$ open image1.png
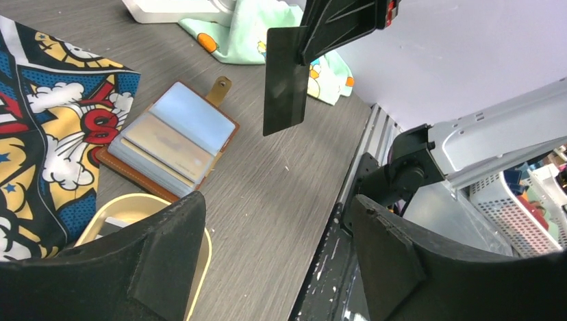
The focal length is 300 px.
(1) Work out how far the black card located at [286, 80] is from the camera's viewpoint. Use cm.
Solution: 24.1
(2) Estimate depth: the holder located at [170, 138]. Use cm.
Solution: 33.3
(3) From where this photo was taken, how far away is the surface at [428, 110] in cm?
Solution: 70.5
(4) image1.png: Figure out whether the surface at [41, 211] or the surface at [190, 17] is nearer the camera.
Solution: surface at [41, 211]
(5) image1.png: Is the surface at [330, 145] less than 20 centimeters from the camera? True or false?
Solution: false
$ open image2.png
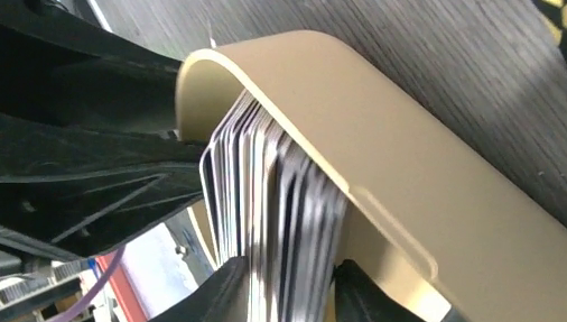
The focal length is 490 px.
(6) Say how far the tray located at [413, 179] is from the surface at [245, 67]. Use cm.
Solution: 5.1
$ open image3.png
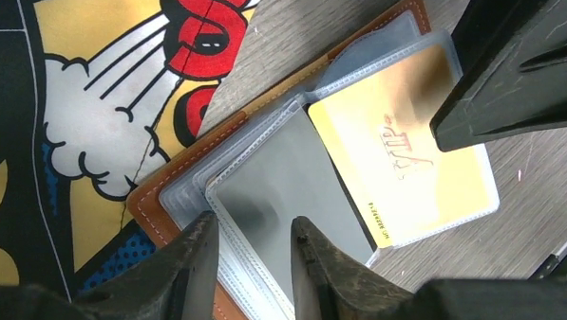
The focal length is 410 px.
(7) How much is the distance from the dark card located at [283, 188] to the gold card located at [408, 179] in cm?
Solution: 5.1
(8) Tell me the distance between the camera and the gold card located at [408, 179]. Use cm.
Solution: 17.0
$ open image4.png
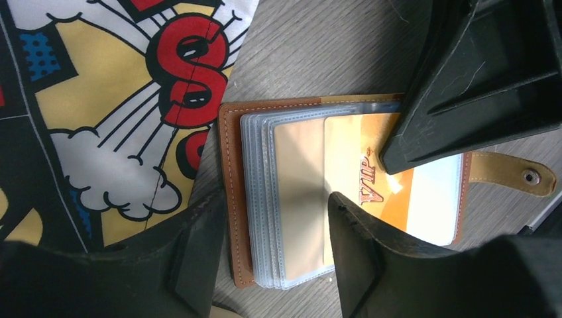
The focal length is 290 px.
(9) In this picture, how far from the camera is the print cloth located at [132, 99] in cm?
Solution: 11.9
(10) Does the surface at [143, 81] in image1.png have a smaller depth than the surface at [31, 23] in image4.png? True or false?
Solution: false
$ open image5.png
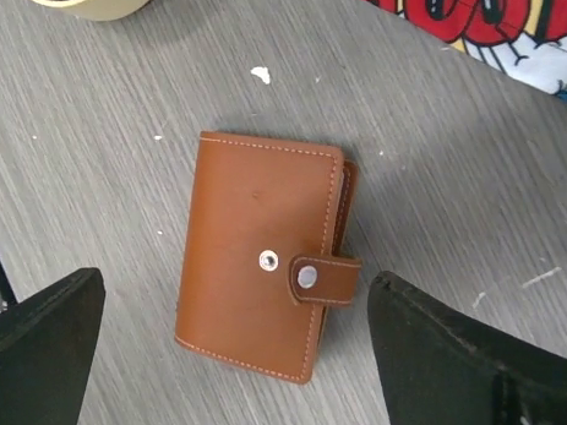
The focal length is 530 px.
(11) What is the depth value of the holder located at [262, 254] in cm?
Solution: 23.2
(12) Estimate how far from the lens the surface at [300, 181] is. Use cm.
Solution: 22.6
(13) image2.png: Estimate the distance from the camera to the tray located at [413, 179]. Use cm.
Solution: 10.7
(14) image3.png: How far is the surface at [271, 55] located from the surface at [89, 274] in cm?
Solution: 10.5
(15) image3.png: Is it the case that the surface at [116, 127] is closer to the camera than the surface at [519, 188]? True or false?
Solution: true
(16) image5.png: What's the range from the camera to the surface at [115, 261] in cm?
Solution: 28.4
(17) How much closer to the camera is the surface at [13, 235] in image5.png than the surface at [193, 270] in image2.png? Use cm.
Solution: 8.3
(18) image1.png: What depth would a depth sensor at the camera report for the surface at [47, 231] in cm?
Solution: 22.6
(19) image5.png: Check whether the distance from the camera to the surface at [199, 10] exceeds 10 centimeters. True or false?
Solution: true
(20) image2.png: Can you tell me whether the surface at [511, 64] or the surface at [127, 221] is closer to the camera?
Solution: surface at [511, 64]
